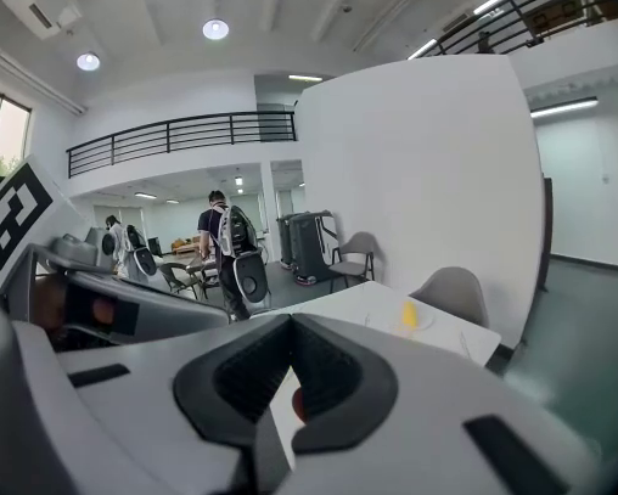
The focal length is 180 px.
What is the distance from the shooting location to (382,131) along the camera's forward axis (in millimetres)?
1686

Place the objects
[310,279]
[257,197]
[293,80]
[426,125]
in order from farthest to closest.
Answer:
[257,197] > [293,80] > [310,279] > [426,125]

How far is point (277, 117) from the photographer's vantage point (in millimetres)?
3815

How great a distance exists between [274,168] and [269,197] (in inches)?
42.78

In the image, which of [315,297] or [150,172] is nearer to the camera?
[315,297]

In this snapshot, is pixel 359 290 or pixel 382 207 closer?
pixel 359 290

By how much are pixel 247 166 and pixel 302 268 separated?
2.79 m

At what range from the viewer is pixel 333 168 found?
9.054 feet

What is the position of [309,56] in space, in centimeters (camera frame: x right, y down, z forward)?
(16.7, -527.3, 356.5)

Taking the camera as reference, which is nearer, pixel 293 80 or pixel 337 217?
pixel 337 217

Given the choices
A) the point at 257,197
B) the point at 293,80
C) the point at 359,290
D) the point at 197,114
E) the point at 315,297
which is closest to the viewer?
the point at 359,290

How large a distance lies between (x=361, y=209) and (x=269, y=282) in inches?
74.23

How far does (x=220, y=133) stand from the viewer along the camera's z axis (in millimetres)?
3364

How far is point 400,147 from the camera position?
1547 millimetres

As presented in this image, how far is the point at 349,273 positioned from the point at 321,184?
6.288 feet

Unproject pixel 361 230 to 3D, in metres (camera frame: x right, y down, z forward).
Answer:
(0.718, -0.223, 2.457)

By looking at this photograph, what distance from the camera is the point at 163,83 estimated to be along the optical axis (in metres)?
2.59

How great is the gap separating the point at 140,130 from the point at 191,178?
1720mm

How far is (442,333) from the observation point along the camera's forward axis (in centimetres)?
54.6

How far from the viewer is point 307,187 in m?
3.91

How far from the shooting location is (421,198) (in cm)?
150.5

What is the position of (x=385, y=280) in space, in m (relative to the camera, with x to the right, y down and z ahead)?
(0.928, 0.409, 2.197)

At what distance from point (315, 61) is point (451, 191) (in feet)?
17.69
